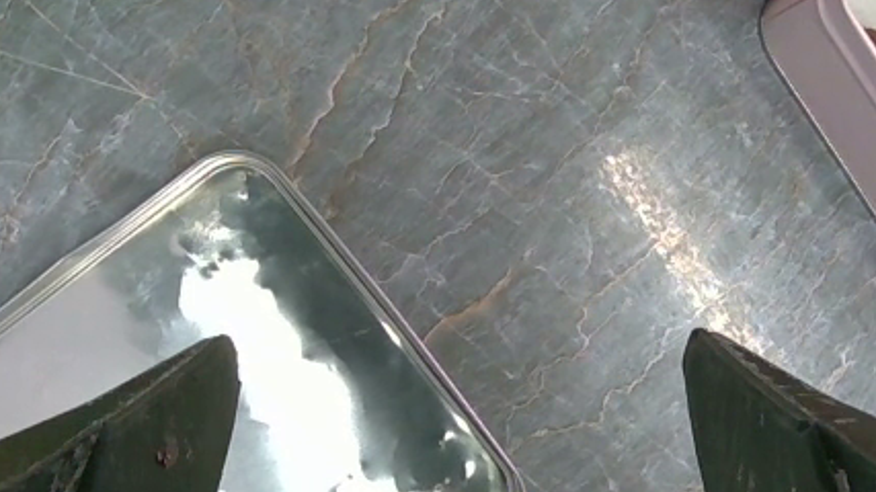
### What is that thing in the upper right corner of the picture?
It's part of a pinkish container with rounded edges.

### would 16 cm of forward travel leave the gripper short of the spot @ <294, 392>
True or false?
false

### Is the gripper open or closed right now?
It's open.

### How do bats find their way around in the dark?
Many bats make high-pitched calls and listen for the echoes that bounce back.

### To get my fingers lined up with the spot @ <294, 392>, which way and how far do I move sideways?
left 6.5 cm

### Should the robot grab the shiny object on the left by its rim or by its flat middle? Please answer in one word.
Rim.

